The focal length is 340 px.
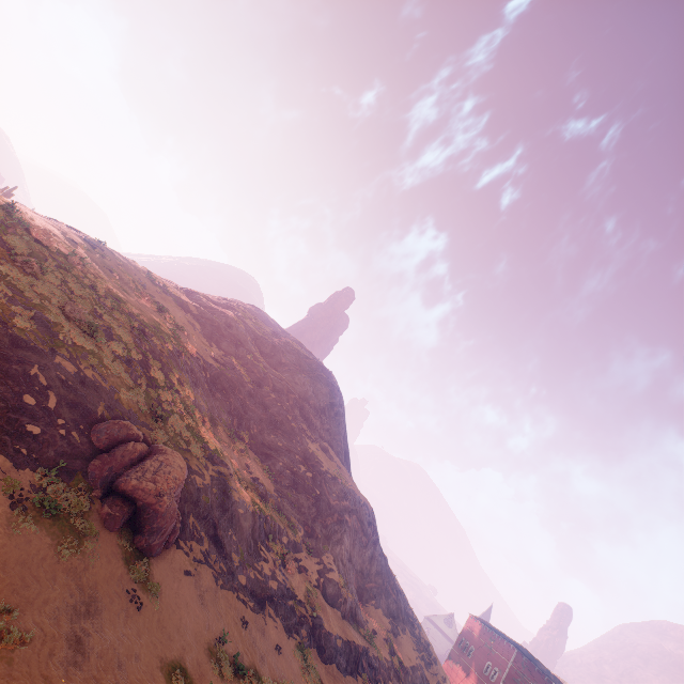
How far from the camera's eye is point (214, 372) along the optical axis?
1273 inches

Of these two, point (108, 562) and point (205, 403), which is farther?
point (205, 403)

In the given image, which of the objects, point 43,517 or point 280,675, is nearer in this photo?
point 43,517

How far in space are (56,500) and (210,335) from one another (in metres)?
28.5

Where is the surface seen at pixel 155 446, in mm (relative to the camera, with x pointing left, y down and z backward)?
(8610, 4811, -15789)

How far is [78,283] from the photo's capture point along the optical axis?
19.7 meters

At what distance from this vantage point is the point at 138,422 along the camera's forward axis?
17.1m

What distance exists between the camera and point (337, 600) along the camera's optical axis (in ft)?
84.0

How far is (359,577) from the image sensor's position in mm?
35594

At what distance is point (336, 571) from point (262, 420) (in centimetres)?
1489

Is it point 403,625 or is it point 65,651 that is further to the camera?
point 403,625

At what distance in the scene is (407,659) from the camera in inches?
1264

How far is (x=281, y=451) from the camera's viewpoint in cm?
3338

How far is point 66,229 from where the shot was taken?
85.6ft

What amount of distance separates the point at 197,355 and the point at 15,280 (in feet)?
52.2

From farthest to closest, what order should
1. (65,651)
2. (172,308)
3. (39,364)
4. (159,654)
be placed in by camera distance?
(172,308), (39,364), (159,654), (65,651)

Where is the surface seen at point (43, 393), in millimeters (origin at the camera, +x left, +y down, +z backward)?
(11348, 1969, -12992)

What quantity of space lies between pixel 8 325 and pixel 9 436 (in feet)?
15.1

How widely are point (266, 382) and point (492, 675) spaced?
51.6 meters

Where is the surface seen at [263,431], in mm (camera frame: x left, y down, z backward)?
(7817, 8880, -34031)

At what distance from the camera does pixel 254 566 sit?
63.9ft

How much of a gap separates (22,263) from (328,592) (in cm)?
2797

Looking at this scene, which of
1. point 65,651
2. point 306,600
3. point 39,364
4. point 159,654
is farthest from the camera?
point 306,600
